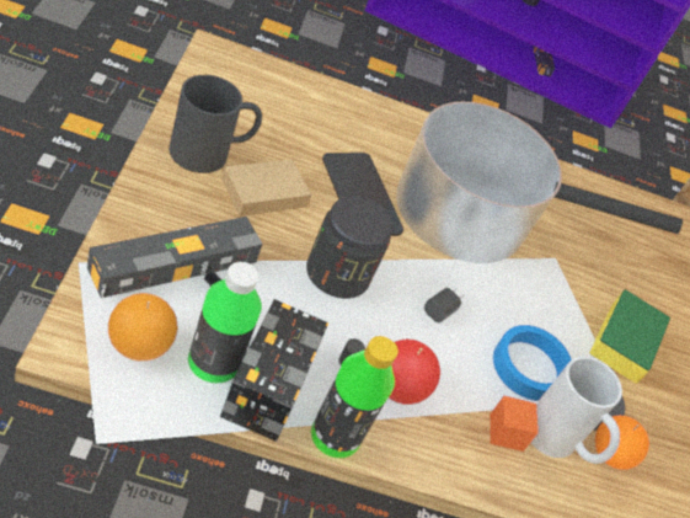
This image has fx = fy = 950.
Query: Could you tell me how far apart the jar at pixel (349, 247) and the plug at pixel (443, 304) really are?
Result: ~15.3 cm
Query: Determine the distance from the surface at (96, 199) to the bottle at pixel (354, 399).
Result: The distance is about 136.2 cm.
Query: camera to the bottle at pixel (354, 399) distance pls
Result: It's about 93.3 cm away.
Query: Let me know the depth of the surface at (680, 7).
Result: The surface at (680, 7) sits about 261.5 cm away.
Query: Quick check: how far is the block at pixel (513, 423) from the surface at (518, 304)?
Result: Looks like 22.6 cm.
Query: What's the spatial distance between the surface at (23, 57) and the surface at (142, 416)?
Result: roughly 165.4 cm
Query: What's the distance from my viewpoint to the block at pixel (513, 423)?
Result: 105.8 cm.
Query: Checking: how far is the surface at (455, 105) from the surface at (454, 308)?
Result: approx 30.1 cm
